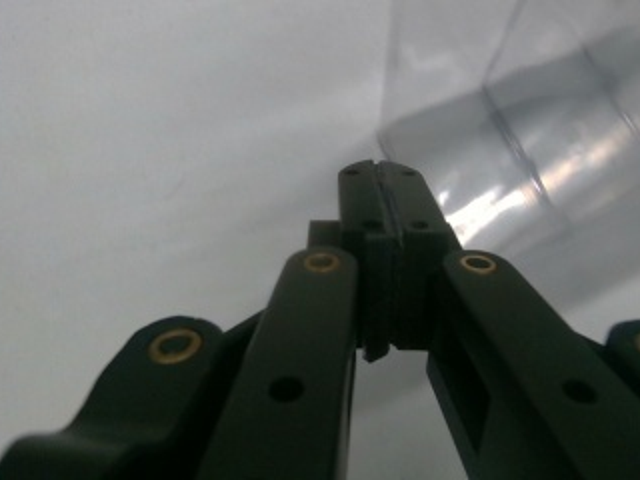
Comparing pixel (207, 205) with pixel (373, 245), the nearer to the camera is pixel (373, 245).
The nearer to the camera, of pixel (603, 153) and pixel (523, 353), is pixel (523, 353).
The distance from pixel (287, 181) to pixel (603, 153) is 10.6 centimetres.
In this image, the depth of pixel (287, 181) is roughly 14.5 centimetres.
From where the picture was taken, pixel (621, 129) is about 14.1 centimetres away.
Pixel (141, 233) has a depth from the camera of 14.3 centimetres.
